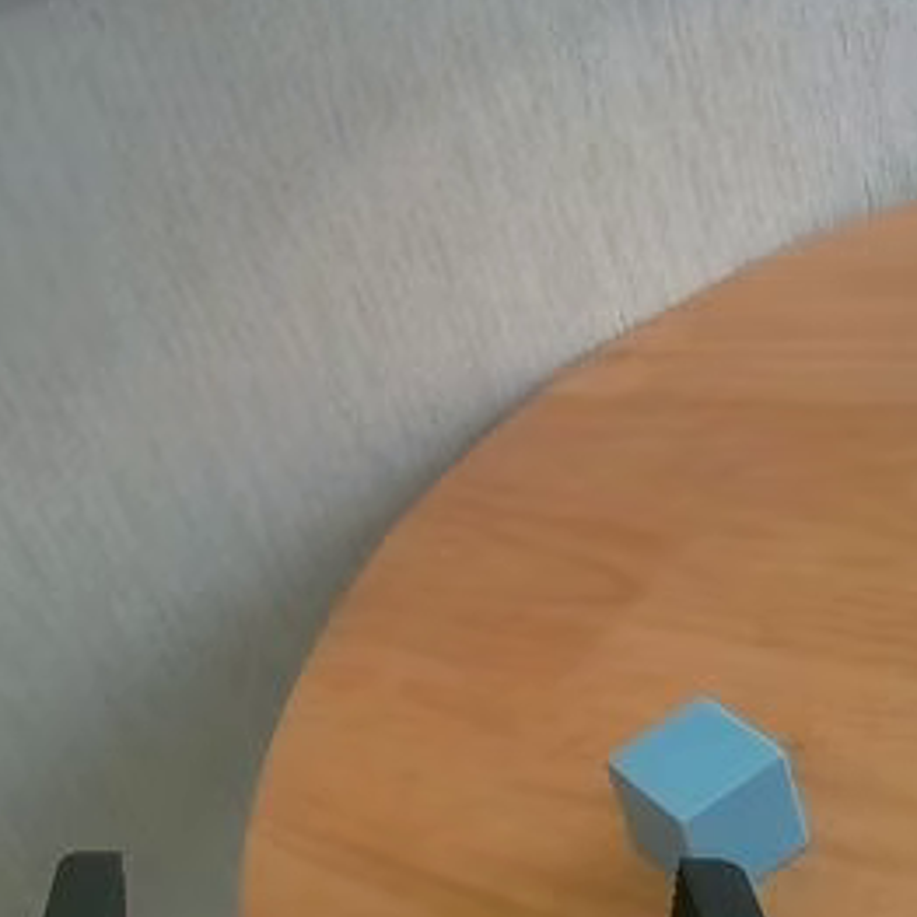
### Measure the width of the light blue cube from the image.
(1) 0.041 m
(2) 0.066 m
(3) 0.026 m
1

